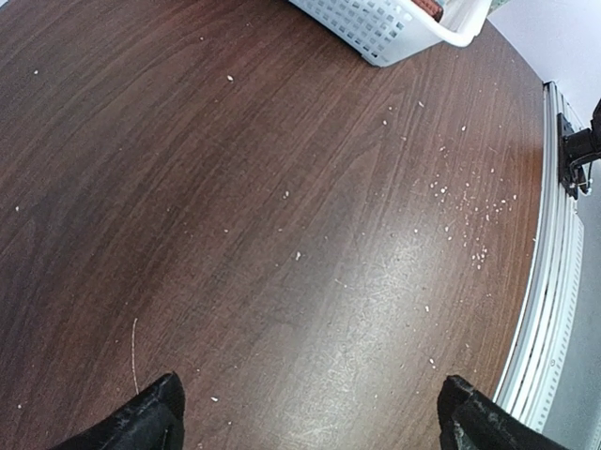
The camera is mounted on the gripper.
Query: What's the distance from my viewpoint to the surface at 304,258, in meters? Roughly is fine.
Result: Maybe 0.24 meters.
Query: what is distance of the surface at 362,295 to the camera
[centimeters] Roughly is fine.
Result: Close to 25 centimeters.
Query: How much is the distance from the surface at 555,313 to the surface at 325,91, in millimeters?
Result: Straight line: 434 millimeters.
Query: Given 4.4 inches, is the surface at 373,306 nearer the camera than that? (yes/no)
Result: No
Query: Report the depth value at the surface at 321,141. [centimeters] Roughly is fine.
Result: Approximately 26 centimeters.
